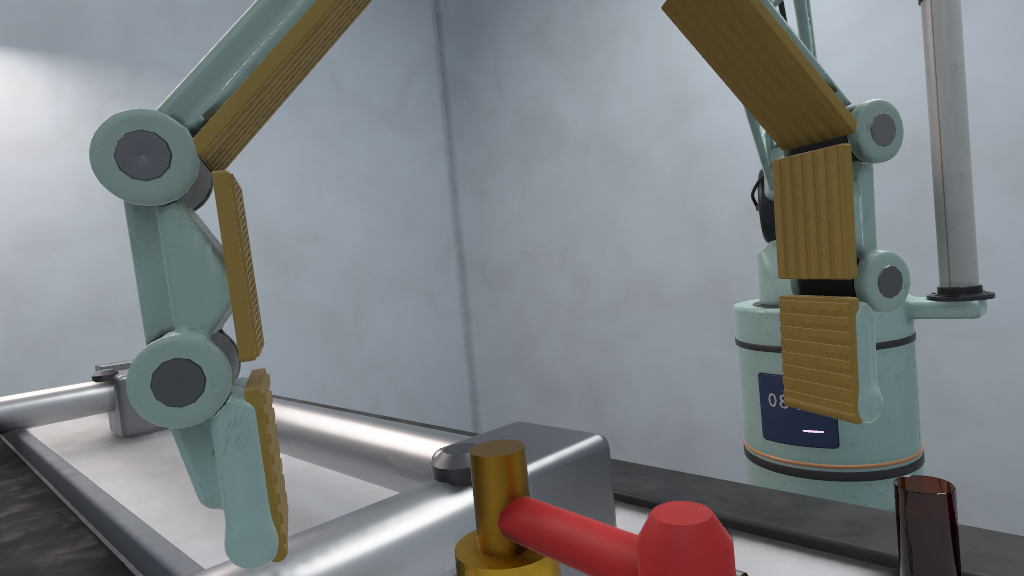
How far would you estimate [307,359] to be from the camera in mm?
3354

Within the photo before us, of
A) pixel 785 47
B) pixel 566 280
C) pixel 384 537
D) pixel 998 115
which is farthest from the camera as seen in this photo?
pixel 566 280

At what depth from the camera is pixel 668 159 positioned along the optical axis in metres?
2.992

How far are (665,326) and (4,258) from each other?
2843 millimetres

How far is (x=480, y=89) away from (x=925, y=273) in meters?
2.582

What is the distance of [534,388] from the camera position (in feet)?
12.354

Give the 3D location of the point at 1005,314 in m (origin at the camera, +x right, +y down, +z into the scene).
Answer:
(1.688, 0.091, 2.147)

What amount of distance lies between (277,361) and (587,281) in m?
1.680

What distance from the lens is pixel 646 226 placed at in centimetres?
311.2

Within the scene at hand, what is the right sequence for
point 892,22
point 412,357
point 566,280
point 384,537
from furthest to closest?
point 412,357
point 566,280
point 892,22
point 384,537

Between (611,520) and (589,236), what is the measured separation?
2922 mm

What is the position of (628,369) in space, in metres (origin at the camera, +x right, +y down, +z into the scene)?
(0.607, 0.425, 3.270)

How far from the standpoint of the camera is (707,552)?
197 millimetres

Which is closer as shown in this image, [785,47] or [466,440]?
[785,47]

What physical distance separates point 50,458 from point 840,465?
1203 millimetres

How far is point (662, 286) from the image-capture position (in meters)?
3.081

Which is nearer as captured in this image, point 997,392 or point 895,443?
point 895,443

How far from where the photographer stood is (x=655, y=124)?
302.3 cm

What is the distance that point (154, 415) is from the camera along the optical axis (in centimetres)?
13.7

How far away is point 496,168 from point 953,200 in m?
3.002

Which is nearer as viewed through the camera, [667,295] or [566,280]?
[667,295]

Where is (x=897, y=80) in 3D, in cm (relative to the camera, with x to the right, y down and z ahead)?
(141.5, -76.2, 230.4)

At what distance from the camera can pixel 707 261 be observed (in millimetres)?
2901
